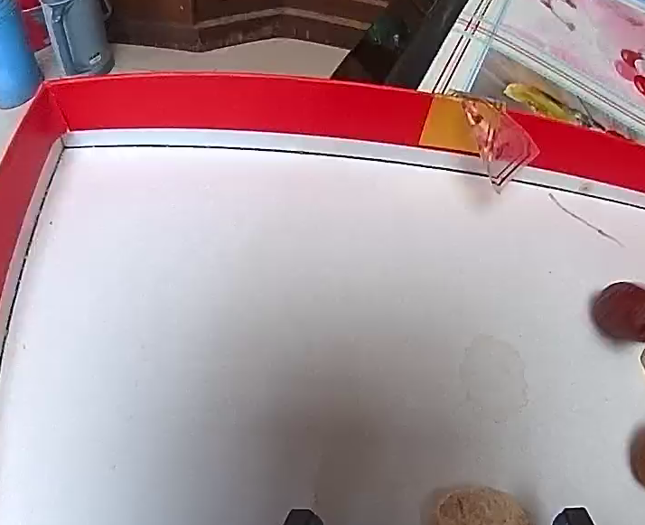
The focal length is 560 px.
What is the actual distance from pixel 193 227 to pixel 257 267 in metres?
0.024

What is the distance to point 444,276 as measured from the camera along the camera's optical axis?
0.545 ft

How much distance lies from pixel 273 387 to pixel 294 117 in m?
0.086

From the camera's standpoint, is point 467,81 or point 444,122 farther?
point 467,81

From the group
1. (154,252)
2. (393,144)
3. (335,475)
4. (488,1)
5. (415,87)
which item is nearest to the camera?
(335,475)

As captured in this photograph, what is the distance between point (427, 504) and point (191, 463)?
6.1 centimetres

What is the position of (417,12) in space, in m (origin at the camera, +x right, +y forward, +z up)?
(0.043, 0.273, 0.135)

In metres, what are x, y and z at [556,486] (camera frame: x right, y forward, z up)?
(0.063, 0.133, -0.060)

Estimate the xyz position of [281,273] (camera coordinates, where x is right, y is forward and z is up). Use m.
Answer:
(-0.012, 0.161, -0.003)

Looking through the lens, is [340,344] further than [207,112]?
No

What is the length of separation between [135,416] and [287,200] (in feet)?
0.260

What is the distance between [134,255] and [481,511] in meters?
0.119

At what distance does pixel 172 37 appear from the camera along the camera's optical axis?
143.0 centimetres

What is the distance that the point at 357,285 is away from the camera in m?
0.161

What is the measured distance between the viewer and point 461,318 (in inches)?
6.26

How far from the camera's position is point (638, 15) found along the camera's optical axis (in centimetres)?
31.0

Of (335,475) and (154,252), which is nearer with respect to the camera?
(335,475)

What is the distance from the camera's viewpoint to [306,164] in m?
0.183

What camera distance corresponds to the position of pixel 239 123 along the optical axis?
0.585 feet

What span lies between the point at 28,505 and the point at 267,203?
111 millimetres

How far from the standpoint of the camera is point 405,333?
15.4cm

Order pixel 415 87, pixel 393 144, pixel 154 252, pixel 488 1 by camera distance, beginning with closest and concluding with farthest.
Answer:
pixel 154 252 → pixel 393 144 → pixel 415 87 → pixel 488 1

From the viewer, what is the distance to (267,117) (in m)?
0.177
